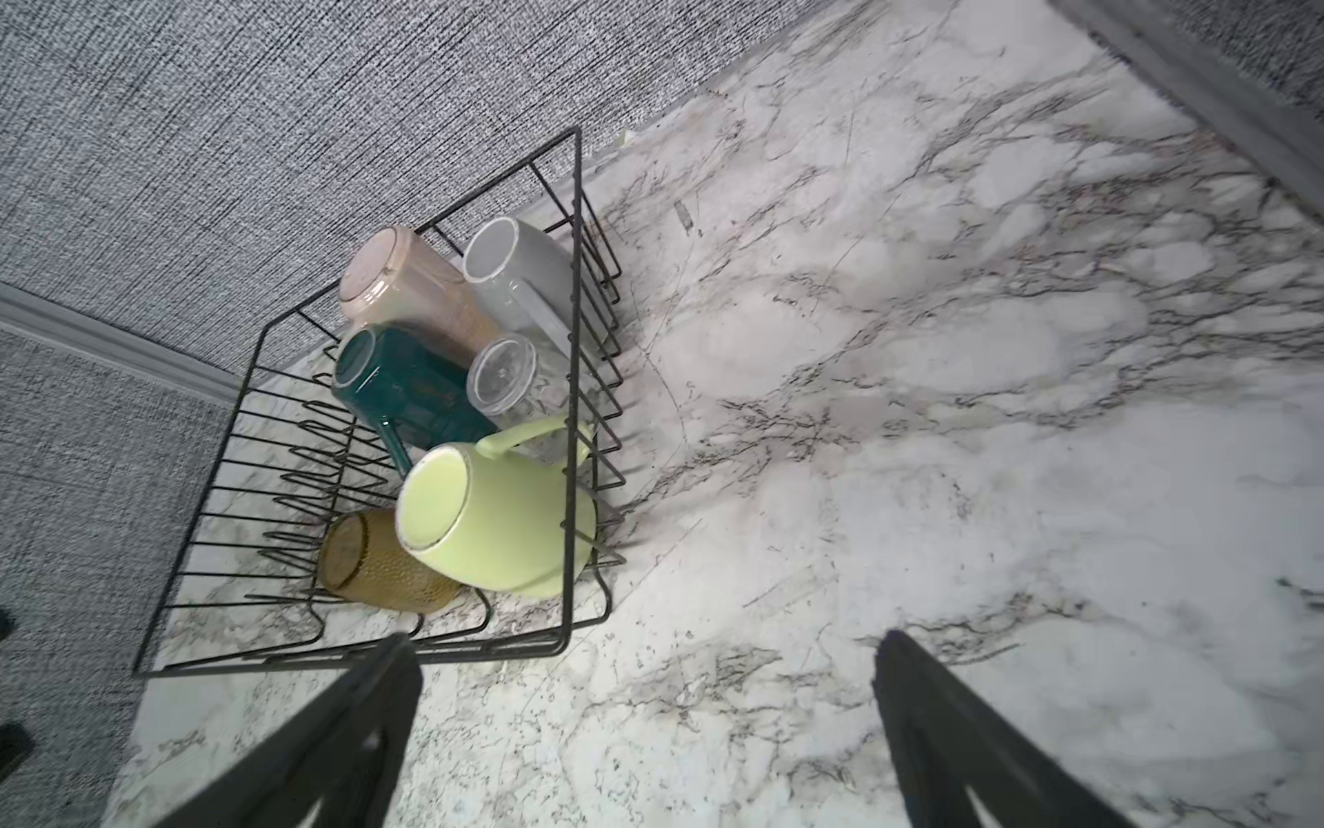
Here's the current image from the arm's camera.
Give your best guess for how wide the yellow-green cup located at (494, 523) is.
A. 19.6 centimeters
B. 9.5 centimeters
B
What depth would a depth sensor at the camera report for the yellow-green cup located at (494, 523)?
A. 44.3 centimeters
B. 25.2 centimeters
B
